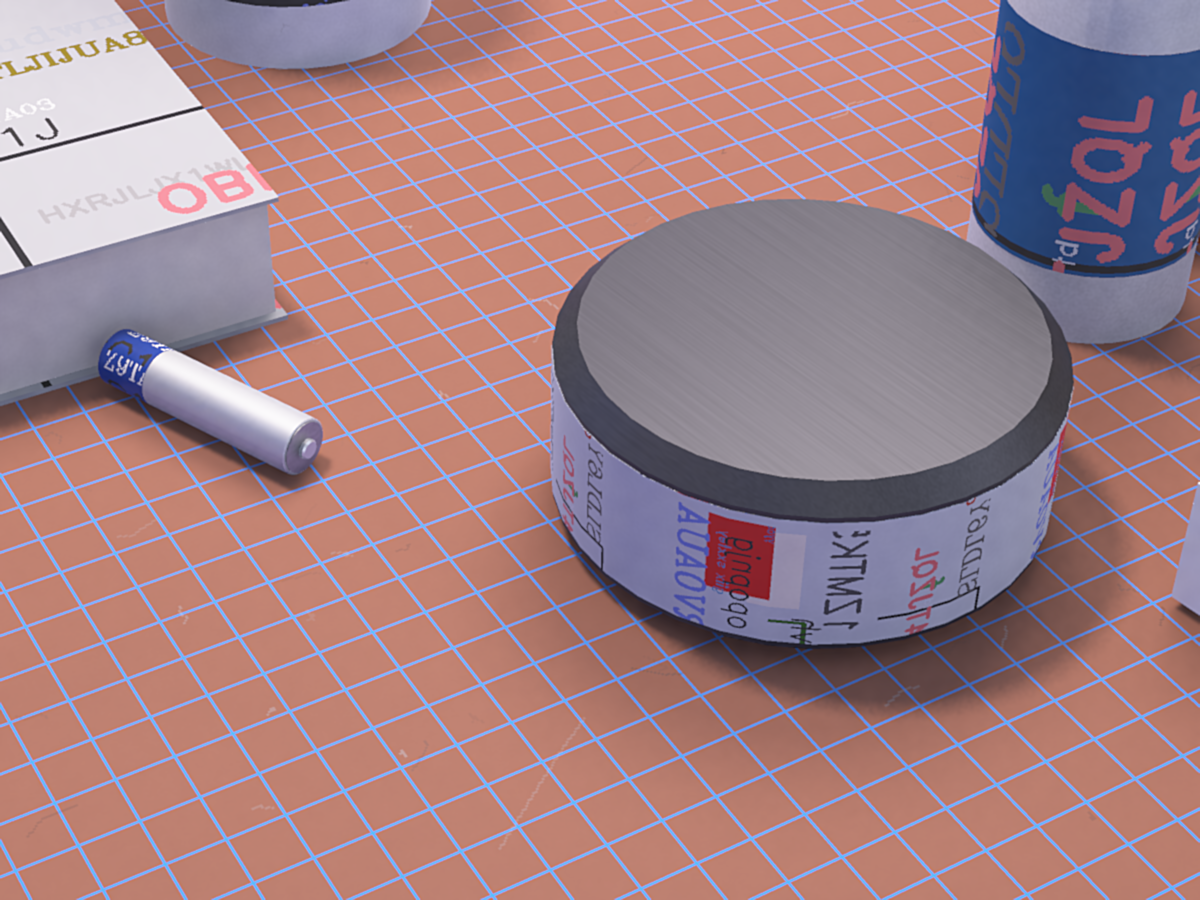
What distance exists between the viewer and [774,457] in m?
0.357

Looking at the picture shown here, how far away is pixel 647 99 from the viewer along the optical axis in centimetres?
50.6

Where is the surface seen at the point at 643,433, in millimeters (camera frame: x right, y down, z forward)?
(7, -3, 362)

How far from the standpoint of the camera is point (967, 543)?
1.195 feet

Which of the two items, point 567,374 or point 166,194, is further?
point 166,194

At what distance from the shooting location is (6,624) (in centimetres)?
37.6

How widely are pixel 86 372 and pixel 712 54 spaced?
6.63 inches

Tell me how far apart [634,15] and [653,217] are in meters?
0.082

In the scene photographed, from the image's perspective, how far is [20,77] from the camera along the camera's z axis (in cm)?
45.5

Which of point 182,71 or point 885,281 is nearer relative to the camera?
point 885,281

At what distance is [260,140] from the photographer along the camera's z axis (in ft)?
1.607

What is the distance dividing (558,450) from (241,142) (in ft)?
0.456

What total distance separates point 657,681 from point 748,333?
2.30 inches

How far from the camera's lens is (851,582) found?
0.361 m

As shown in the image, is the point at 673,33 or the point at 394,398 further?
the point at 673,33

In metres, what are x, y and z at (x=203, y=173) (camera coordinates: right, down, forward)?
(-0.072, -0.050, 0.430)

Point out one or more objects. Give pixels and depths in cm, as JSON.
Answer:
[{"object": "can", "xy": [807, 422], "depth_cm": 36.4}]

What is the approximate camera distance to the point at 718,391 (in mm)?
369
